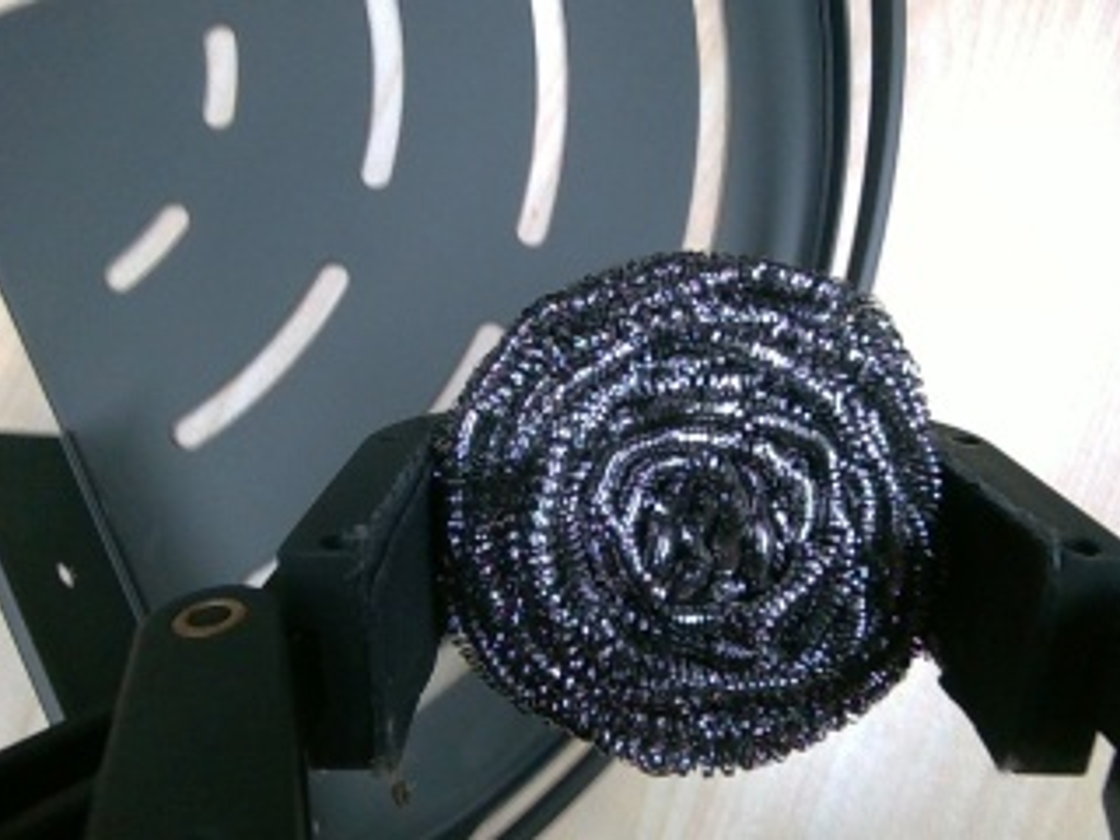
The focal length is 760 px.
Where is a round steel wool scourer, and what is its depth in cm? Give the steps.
Pixel: (687, 460)
Endpoints: (686, 253), (686, 771)
Apparent size = 771 - 253 = 518 px
Real size ≈ 5.7 cm
Depth = focal length × real size / apparent size = 760 × 5.7 / 518 = 8.4 cm
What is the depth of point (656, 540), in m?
0.081
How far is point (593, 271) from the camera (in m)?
0.186
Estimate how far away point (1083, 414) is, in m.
0.190
